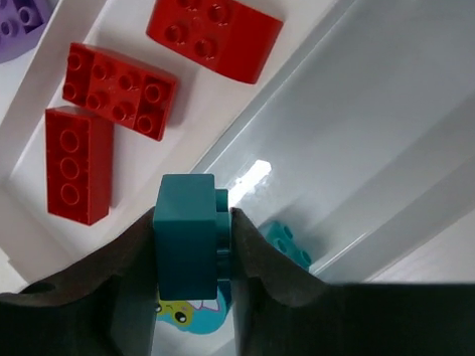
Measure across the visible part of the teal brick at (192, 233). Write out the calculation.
Actual span ≈ 4.5 cm
Endpoints: (191, 174), (194, 301)
Apparent span = √((194 - 191)² + (301 - 174)²) = 127 px
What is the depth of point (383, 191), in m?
0.186
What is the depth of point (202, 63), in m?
0.181
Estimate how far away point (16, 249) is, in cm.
25.0
